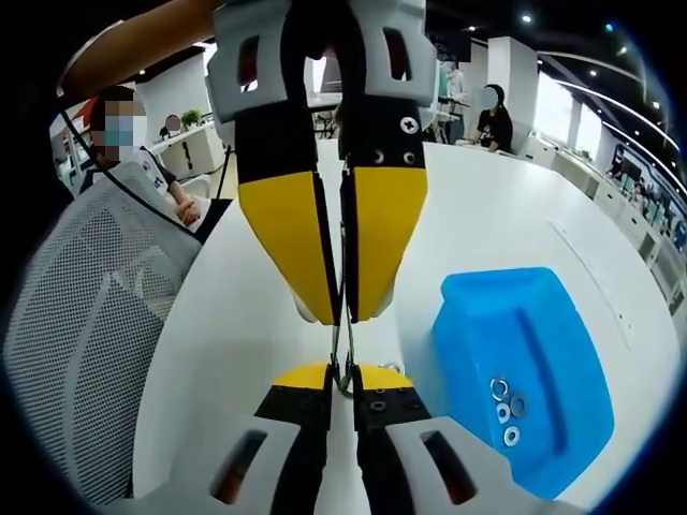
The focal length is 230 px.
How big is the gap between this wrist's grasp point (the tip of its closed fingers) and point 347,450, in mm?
58

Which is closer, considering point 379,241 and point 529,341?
point 379,241

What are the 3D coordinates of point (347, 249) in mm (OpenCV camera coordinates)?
(0, -4, 68)

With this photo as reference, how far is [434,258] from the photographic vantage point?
229mm

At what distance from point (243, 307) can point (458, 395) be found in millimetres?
184

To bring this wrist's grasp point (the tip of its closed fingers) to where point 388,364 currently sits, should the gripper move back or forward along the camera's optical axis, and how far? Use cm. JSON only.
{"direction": "forward", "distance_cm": 2.4}

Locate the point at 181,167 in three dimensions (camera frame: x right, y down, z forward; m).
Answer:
(-2.582, -1.486, 2.662)

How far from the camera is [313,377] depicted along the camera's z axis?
0.088 meters

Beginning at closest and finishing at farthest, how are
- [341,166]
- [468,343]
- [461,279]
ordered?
[468,343], [461,279], [341,166]

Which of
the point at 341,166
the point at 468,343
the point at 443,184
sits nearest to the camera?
the point at 468,343

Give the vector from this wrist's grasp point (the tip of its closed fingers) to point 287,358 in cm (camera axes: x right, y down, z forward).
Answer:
(-4.7, 1.0, 2.8)

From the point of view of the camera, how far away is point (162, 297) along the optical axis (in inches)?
7.53

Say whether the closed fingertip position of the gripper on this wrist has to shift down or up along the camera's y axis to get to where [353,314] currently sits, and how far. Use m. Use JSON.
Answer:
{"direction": "up", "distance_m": 0.044}

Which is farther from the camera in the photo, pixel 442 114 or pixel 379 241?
pixel 442 114

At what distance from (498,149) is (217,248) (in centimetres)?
220.0

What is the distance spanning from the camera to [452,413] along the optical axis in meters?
0.115

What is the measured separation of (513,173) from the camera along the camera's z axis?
0.478 m

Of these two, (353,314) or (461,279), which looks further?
(461,279)

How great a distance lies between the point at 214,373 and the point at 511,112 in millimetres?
4574

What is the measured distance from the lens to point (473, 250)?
0.779 feet

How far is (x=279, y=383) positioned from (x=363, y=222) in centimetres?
7.1

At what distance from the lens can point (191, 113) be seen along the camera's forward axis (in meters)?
2.295

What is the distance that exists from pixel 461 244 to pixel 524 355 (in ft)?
0.492

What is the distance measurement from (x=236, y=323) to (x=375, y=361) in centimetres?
11.8

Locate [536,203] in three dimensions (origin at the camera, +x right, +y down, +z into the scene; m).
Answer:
(0.406, -0.126, 0.346)

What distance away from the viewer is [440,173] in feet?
1.362

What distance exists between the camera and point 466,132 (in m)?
1.863
